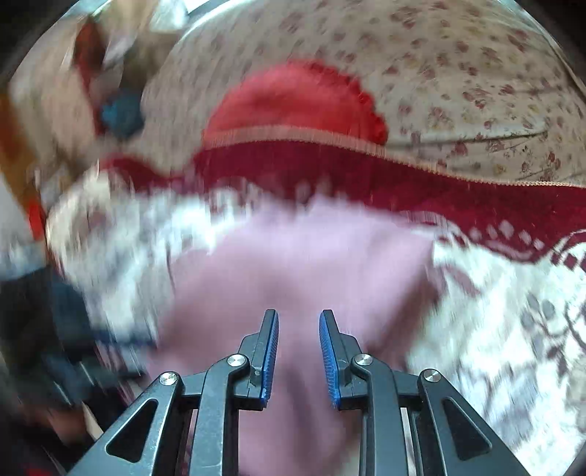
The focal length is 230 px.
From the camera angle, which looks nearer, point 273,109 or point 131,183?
point 273,109

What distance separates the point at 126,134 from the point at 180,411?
1.398 m

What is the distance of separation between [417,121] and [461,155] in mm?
94

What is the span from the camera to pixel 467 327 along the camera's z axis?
0.143 meters

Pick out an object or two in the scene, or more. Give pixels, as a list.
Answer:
- pink cloth [300,264]

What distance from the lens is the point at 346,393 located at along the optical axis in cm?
6.5

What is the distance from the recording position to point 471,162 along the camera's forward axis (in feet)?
0.863

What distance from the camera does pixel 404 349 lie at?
140 mm

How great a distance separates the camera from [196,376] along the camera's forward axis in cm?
7.0

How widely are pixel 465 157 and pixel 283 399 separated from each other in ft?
1.349

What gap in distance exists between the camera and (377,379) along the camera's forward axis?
6.5 cm

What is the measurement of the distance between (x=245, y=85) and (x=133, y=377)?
49.1 centimetres

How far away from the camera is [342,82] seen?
281 mm

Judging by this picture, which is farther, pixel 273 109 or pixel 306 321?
pixel 273 109

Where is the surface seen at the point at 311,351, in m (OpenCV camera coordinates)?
(0.010, 0.055, 0.127)

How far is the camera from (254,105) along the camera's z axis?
1.059 ft

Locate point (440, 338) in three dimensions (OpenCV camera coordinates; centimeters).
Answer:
(11.3, 6.1, 14.1)

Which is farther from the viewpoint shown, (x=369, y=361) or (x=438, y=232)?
(x=438, y=232)
